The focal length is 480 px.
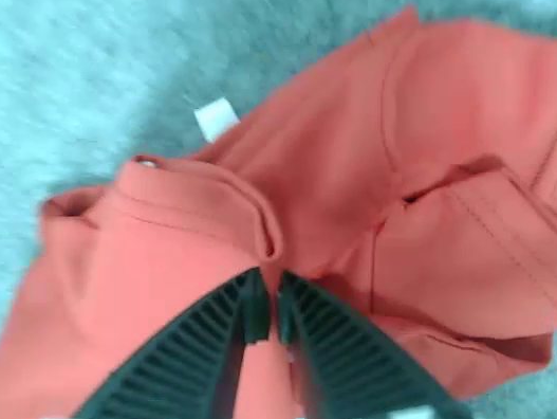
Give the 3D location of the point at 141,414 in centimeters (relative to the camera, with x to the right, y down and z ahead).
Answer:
(-2.3, 3.4, 8.2)

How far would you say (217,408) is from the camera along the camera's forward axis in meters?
0.090

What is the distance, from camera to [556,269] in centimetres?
15.5

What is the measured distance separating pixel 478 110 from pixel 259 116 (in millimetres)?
75

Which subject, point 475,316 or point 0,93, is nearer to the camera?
point 475,316

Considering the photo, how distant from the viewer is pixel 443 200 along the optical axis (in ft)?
0.539

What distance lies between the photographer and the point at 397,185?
0.167 m

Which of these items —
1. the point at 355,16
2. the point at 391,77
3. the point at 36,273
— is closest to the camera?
the point at 391,77

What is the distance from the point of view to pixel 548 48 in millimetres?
148

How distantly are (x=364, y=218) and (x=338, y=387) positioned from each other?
8.9 centimetres

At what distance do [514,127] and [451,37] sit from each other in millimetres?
37

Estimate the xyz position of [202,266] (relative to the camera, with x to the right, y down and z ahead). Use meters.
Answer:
(-0.026, 0.020, 0.168)

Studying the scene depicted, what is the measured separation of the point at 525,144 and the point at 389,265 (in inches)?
2.43

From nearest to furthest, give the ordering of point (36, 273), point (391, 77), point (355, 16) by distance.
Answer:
1. point (391, 77)
2. point (355, 16)
3. point (36, 273)

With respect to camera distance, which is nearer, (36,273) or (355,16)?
(355,16)

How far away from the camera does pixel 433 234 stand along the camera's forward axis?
167mm

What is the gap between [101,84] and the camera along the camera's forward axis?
0.638ft

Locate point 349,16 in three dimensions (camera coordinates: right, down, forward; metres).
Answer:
(0.027, -0.072, 0.177)

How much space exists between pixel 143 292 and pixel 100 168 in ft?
0.195

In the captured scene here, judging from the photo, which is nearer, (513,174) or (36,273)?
(513,174)

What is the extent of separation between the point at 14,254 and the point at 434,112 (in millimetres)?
185

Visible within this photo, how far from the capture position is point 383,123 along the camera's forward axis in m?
0.158

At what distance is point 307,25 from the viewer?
0.179m
